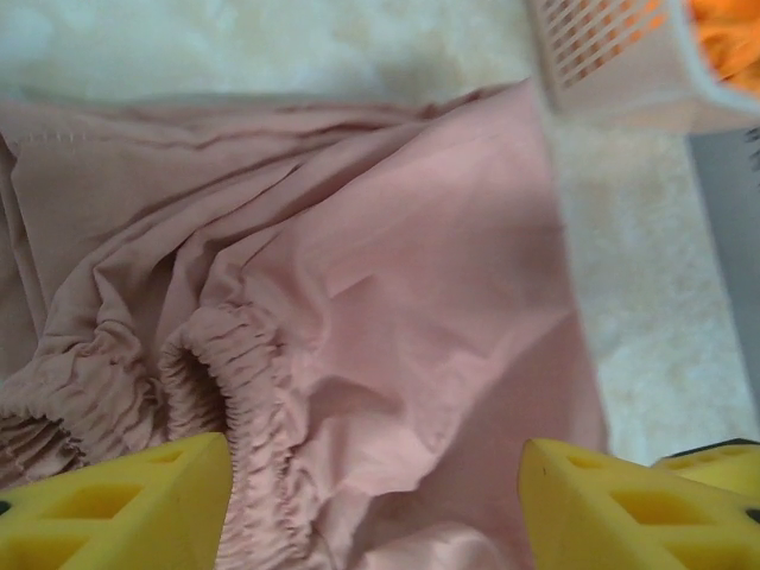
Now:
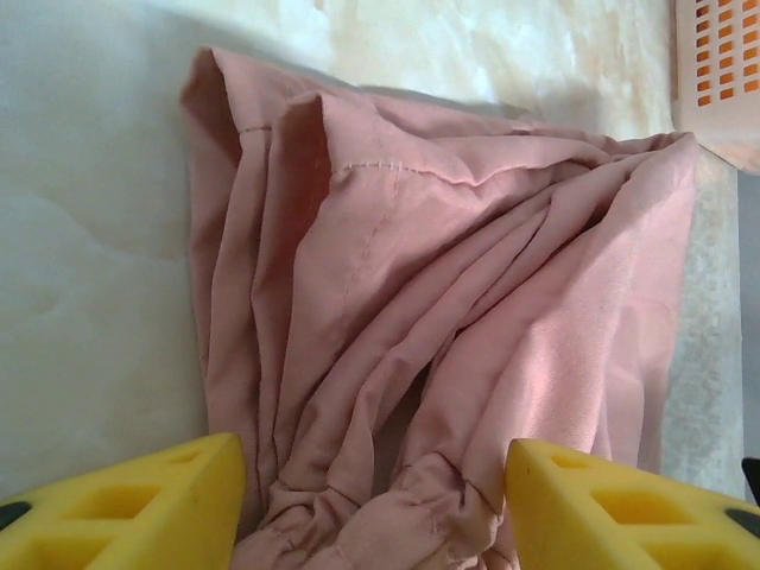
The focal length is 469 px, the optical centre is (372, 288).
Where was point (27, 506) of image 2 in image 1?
on the gripper
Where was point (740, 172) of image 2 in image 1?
[689, 136]
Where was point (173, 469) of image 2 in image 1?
on the gripper
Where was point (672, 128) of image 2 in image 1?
[554, 113]
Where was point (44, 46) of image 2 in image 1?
out of view
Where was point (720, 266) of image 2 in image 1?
[669, 232]
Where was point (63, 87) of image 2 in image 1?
out of view
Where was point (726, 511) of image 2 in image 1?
on the gripper
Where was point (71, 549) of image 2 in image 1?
on the gripper
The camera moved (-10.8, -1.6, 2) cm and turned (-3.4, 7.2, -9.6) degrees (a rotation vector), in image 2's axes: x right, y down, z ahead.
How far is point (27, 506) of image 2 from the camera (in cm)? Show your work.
Same point in image 1: it moves with the camera, so can't triangulate
Depth by eye ~ 6.4 cm
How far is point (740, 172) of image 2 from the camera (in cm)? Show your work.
Same point in image 1: (689, 136)
Lens distortion: small
Without the rotation = (689, 136) rotated by (3.4, -7.2, 9.6) degrees = (635, 165)
Disparity in x = 635 - 740 = -105 px
Pixels from centre = 635 - 372 = 263 px
Depth = (focal length * move right - pixels from centre * move ahead) / disparity = (469 * (-10.8) - 263 * 2) / (-105) = (-5065.2 - 526) / (-105) = -5591.2 / (-105) = 53.2 cm
